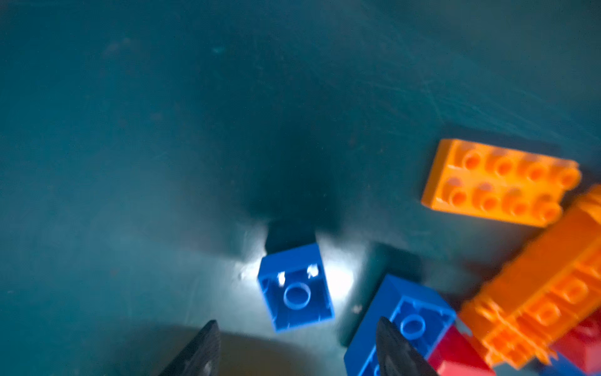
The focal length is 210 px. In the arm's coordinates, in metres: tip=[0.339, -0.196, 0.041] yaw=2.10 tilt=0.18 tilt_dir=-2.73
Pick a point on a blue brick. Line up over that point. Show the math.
Blue brick: pixel (297, 300)
Going straight down, the gripper lands at: (294, 305)
Error right in the picture ≈ 0.002 m
Error up in the picture ≈ 0.001 m
Picture right, in the arm's axes = (cos(yaw), sin(yaw)) = (cos(2.10), sin(2.10)) = (-0.505, 0.863)
Picture up, in the arm's axes = (-sin(yaw), cos(yaw)) = (-0.863, -0.505)
Move = error right * picture right + error up * picture up = 0.002 * (-0.505, 0.863) + 0.001 * (-0.863, -0.505) = (-0.002, 0.001) m
Goal = tip + move = (0.339, -0.196) + (-0.002, 0.001) = (0.337, -0.195) m
Length of the move = sqrt((-0.002)^2 + 0.001^2) = 0.002 m
Already lined up (within 0.02 m)? 0.002 < 0.02, so yes
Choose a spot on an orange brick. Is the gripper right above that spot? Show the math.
Orange brick: pixel (489, 182)
Going straight down, the gripper lands at: (294, 305)
Error right in the picture ≈ 0.096 m
Error up in the picture ≈ 0.056 m
Picture right, in the arm's axes = (cos(yaw), sin(yaw)) = (cos(2.10), sin(2.10)) = (-0.505, 0.863)
Picture up, in the arm's axes = (-sin(yaw), cos(yaw)) = (-0.863, -0.505)
Move = error right * picture right + error up * picture up = 0.096 * (-0.505, 0.863) + 0.056 * (-0.863, -0.505) = (-0.097, 0.055) m
Goal = tip + move = (0.339, -0.196) + (-0.097, 0.055) = (0.242, -0.141) m
Length of the move = sqrt((-0.097)^2 + 0.055^2) = 0.112 m
Lined up (within 0.02 m)? 0.112 >= 0.02, so no
